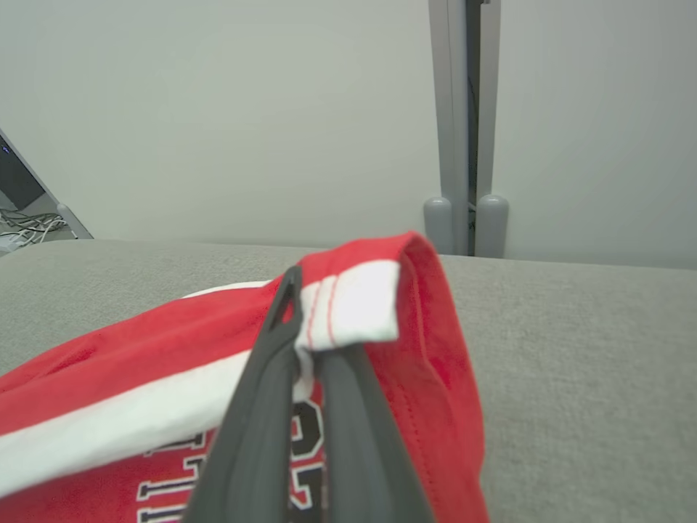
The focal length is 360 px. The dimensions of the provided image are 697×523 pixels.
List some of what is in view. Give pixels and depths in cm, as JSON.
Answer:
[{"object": "metal post", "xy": [465, 115], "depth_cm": 45.0}]

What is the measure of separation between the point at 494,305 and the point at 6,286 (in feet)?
1.675

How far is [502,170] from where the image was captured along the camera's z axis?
1.568ft

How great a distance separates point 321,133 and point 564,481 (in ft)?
1.564

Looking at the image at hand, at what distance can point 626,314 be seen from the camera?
0.683 ft

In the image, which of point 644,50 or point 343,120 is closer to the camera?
point 644,50

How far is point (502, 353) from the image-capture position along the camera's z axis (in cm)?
19.7

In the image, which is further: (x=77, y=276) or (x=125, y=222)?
(x=125, y=222)

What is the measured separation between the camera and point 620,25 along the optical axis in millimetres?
346

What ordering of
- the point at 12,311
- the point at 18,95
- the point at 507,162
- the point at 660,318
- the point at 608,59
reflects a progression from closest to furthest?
the point at 660,318 < the point at 12,311 < the point at 608,59 < the point at 507,162 < the point at 18,95

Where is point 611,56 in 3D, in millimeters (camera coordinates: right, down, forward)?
(261, -204, 364)

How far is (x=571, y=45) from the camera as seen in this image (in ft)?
1.207

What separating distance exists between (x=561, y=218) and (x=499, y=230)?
7.7 cm

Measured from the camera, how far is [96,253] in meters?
0.398

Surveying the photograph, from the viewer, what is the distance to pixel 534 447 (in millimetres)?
157

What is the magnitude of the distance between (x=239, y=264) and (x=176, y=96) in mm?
398

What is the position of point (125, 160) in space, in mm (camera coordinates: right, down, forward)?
(-466, -212, 693)

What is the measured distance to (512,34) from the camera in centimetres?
37.6
